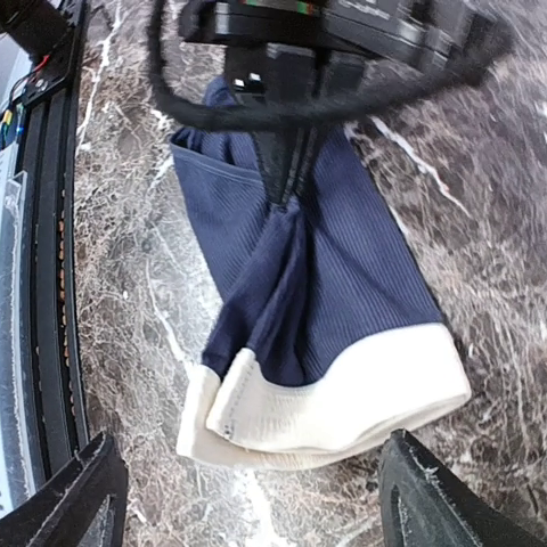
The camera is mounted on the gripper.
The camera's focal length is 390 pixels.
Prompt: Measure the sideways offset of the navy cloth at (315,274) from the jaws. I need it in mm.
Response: 30 mm right, approximately.

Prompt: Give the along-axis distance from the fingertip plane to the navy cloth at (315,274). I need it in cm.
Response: Around 10.5 cm to go.

